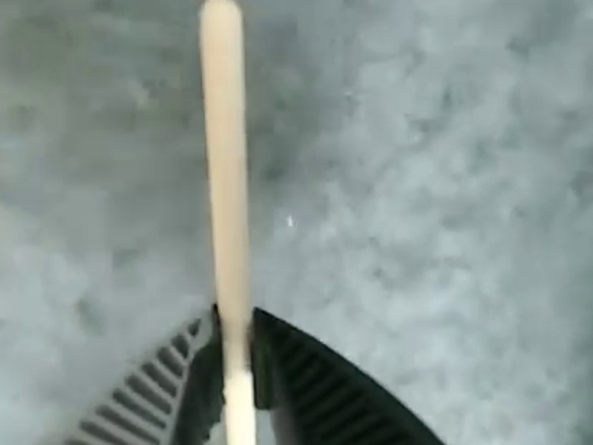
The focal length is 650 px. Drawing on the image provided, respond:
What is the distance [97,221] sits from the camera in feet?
0.499

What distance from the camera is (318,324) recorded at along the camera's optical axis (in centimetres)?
16.8

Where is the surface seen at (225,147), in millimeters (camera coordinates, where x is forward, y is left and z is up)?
(116, 13, 13)

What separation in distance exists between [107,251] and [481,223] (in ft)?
0.290

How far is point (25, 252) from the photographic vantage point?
157 millimetres

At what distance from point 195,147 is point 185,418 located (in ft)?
0.207

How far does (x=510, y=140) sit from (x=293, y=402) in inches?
2.95

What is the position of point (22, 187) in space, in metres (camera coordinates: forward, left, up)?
(0.148, 0.062, 0.008)

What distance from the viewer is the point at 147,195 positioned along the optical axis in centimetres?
14.9

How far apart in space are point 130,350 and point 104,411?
74 mm

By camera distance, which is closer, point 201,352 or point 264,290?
point 201,352

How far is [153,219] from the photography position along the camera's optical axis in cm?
15.2

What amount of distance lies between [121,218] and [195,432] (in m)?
0.063

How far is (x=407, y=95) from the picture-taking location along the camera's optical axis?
13.7 cm

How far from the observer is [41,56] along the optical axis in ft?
0.436

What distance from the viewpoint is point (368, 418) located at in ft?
0.330

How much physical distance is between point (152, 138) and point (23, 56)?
0.030m

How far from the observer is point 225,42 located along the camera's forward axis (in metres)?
0.108

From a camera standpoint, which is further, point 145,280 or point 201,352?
point 145,280

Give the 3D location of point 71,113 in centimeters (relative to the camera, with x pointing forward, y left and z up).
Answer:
(13.9, 4.7, 2.3)
